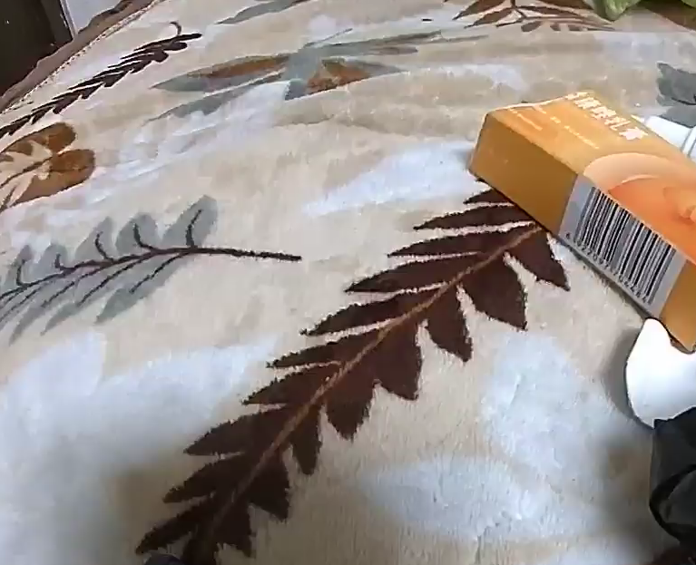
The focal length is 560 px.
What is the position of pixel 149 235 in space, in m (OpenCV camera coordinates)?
(-0.072, -0.019, 0.195)

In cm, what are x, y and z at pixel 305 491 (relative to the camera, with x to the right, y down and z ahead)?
(-1.0, 4.4, 11.3)

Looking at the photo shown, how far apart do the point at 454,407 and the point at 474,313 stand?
31 mm

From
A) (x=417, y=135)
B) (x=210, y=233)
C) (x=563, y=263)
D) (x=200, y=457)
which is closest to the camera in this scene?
(x=200, y=457)

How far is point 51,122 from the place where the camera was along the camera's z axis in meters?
0.330

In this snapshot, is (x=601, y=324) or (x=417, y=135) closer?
(x=601, y=324)

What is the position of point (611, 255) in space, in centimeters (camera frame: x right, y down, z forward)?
(7.3, -1.0, 14.5)

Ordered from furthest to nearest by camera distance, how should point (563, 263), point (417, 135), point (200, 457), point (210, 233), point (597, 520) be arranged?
point (417, 135) > point (210, 233) > point (563, 263) > point (200, 457) > point (597, 520)

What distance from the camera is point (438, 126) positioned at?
21.9 centimetres

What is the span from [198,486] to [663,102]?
0.834 ft

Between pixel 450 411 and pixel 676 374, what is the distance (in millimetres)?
60

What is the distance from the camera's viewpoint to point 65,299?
0.178 meters

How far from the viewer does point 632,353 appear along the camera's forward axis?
4.96 inches

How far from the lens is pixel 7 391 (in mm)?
151

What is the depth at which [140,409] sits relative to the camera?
0.137 metres

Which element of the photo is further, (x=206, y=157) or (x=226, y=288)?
(x=206, y=157)

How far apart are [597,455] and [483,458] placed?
2.6 centimetres

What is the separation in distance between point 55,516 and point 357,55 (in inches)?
10.45

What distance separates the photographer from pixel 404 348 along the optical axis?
14.0 cm

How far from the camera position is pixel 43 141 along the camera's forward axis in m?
0.301

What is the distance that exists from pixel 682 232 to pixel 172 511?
144 mm

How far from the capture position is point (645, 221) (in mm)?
132

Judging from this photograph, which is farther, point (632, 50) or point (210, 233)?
point (632, 50)
